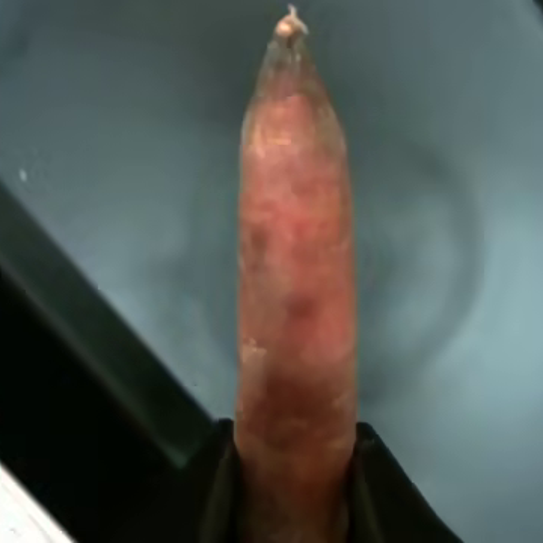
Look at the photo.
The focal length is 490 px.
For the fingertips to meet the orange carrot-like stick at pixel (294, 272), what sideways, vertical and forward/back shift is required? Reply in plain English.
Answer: Along the gripper's own axes, the orange carrot-like stick at pixel (294, 272) is offset from the fingertips by 0.1 cm to the right, 3.8 cm up and 0.1 cm back.
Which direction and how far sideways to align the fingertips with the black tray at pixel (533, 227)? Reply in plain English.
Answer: Lining my fingers up with the black tray at pixel (533, 227) takes a sideways move of 7.2 cm to the right.
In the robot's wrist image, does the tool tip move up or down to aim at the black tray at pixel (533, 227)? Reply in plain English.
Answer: In the camera picture, the vertical way to aim at the black tray at pixel (533, 227) is up.
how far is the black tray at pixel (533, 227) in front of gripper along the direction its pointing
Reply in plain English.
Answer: The axial distance from the jaws to the black tray at pixel (533, 227) is 6.6 cm.
